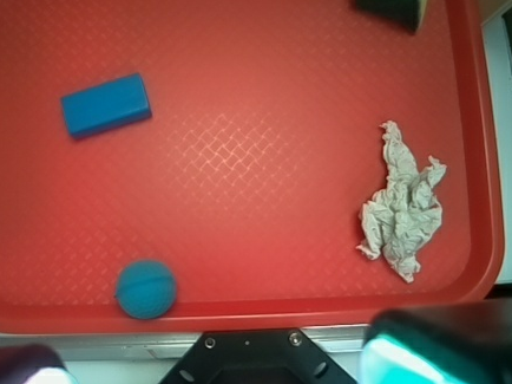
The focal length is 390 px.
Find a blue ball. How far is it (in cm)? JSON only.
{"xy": [146, 288], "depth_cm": 26.5}
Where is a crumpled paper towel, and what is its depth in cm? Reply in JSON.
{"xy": [402, 207], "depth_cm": 27.8}
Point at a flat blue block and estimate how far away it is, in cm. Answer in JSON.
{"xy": [107, 104], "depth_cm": 29.2}
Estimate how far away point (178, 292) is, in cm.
29.2
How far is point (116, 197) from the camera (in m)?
0.296
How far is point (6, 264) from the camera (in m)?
0.291
